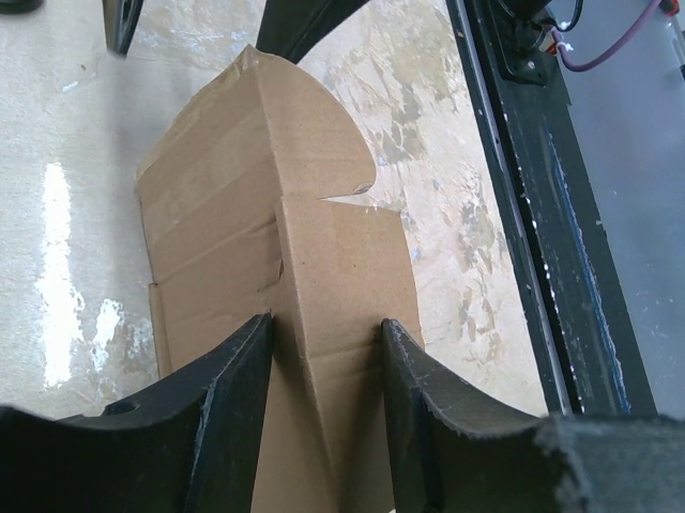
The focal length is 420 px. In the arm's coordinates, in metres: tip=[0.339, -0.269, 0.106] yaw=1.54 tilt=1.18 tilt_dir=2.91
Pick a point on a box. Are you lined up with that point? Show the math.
Box: at (248, 239)
Spot straight below the gripper: (326, 328)
Gap right in the picture ≈ -0.029 m
Gap up in the picture ≈ 0.029 m
Picture right, in the arm's axes = (cos(yaw), sin(yaw)) = (cos(1.54), sin(1.54)) = (0.031, 1.000)
Picture up, in the arm's axes = (-sin(yaw), cos(yaw)) = (-1.000, 0.031)
Move = gap right × picture right + gap up × picture up = -0.029 × (0.031, 1.000) + 0.029 × (-1.000, 0.031) = (-0.030, -0.028) m
New position = tip + move = (0.339, -0.269) + (-0.030, -0.028) = (0.309, -0.297) m
Distance to move = √((-0.030)² + (-0.028)²) = 0.041 m
Lined up (within 0.02 m)? 0.041 ≥ 0.02, so no
